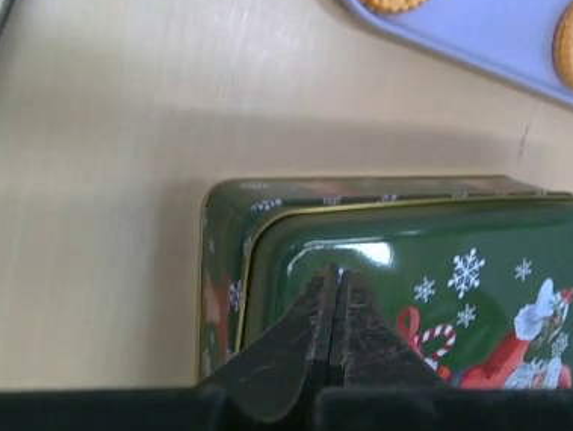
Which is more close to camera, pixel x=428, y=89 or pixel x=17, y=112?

Of pixel x=428, y=89 and pixel x=17, y=112, the shallower in depth is pixel x=17, y=112.

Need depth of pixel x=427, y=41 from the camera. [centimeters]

From the viewpoint of this photo, pixel x=427, y=41 is 24.1 cm away.

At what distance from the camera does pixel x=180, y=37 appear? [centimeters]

The z-distance from the camera to pixel x=180, y=37 is 21.4 cm.

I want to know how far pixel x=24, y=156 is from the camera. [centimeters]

The depth at pixel x=24, y=156 is 20.5 cm.

